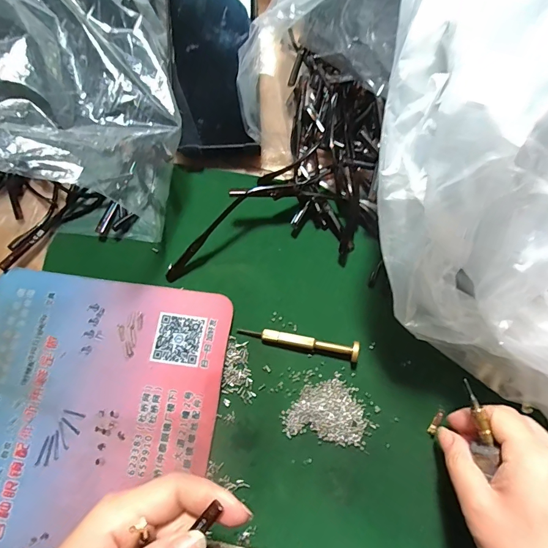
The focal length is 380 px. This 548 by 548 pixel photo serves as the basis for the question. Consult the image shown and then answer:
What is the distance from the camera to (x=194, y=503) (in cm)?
19.3

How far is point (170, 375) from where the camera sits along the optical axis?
292mm

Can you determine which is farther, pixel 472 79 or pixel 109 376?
pixel 109 376

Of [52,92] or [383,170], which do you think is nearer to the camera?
[383,170]

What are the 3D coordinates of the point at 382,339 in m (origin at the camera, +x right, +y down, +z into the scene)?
(0.085, 0.051, 0.297)

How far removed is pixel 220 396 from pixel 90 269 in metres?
0.153

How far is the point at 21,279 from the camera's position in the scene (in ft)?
1.027

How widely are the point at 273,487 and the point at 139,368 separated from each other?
0.133 meters

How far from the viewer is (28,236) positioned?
314 millimetres

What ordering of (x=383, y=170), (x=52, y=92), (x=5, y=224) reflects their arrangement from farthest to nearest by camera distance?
(x=5, y=224), (x=52, y=92), (x=383, y=170)

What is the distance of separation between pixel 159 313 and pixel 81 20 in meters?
0.219

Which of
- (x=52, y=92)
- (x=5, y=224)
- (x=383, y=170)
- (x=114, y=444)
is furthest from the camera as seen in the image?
(x=5, y=224)

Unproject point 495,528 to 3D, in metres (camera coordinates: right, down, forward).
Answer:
(0.117, 0.134, 0.201)

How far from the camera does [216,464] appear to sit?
0.277m

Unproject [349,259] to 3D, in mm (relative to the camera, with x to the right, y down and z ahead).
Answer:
(63, -13, 318)

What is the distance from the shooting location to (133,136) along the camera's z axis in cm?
26.0

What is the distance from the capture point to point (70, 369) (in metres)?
0.298

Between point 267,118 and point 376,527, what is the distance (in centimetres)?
33.1

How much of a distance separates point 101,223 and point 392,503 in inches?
12.30

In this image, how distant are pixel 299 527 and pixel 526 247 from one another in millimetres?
233

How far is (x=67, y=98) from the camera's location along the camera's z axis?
25.9 cm

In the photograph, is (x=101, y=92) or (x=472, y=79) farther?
(x=101, y=92)

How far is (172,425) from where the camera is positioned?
0.931 feet
